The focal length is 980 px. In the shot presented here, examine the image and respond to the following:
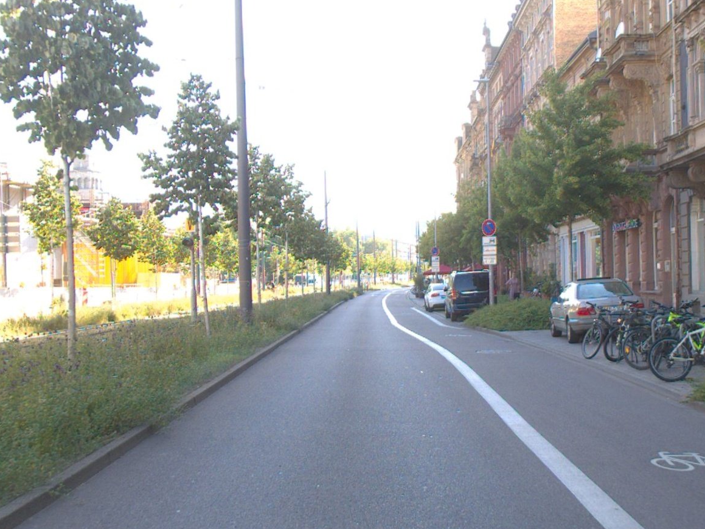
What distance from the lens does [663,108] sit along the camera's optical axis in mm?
36142

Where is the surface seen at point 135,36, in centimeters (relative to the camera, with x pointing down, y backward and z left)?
(-268, -1232, 268)

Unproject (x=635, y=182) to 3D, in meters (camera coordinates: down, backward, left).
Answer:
(-2.35, -29.55, -8.60)

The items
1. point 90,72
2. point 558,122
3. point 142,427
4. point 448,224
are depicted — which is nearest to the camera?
point 142,427

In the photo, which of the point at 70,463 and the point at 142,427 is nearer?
the point at 70,463

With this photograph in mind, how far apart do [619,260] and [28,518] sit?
129 ft

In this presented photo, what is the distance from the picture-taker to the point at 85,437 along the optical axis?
28.7ft

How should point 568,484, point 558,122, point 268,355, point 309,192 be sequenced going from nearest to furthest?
point 568,484
point 268,355
point 558,122
point 309,192

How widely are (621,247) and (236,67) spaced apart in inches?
883

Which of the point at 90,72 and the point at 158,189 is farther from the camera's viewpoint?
the point at 158,189

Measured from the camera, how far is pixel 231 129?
21449mm

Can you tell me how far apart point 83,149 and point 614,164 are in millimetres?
23168

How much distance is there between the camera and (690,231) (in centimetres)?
3312

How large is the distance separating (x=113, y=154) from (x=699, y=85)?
21450mm

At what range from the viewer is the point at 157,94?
40.9ft

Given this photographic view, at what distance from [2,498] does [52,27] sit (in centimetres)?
611

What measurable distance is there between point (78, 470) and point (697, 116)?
25118 mm

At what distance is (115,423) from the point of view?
9.19 m

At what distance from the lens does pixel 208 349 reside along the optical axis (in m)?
19.0

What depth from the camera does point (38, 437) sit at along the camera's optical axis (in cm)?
696

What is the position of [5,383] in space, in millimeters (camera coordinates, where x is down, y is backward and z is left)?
(1031, -9060, 3154)

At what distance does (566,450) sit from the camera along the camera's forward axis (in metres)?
9.15

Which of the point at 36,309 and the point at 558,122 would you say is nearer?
the point at 558,122
